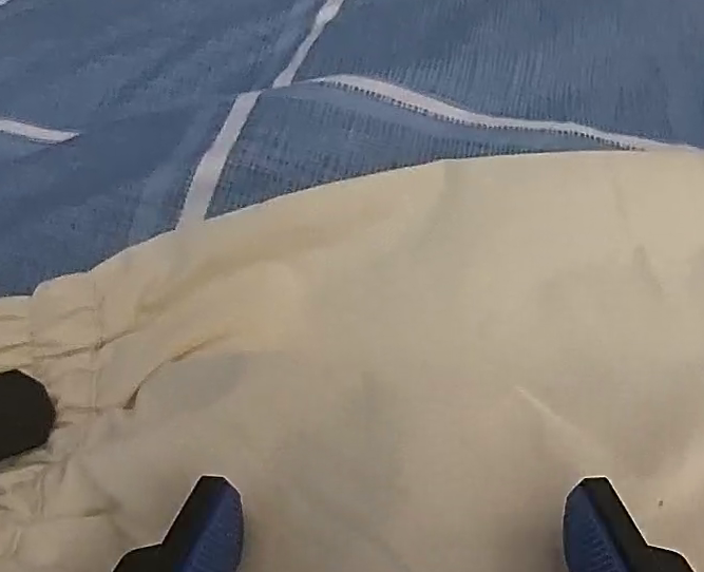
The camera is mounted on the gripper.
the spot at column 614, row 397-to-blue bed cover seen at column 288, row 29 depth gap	154mm
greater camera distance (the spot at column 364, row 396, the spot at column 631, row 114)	The spot at column 631, row 114
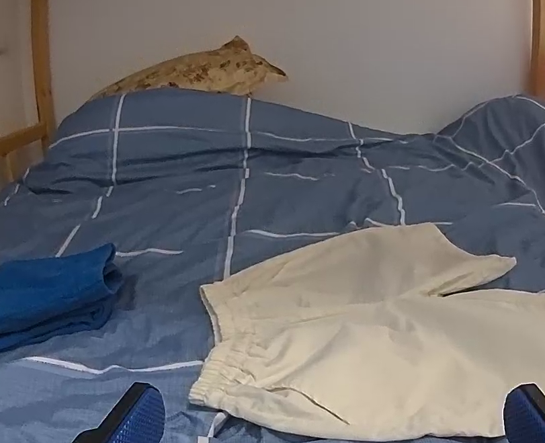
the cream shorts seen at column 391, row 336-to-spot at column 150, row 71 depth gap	720mm
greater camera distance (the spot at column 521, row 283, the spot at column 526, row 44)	The spot at column 526, row 44
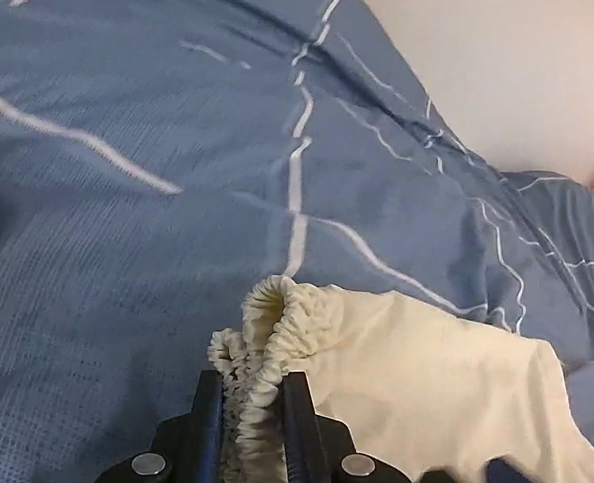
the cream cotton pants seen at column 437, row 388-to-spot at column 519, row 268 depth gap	289mm
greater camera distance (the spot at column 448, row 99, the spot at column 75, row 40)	The spot at column 448, row 99
